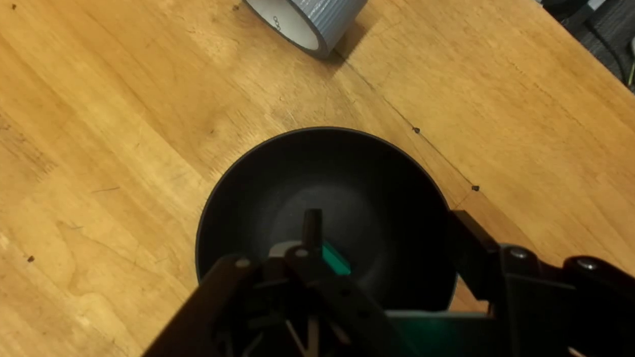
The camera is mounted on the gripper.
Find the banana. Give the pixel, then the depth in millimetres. I can't find the banana in this picture.
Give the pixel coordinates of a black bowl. x=323, y=142
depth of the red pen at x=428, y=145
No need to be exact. The camera can't see the red pen from here.
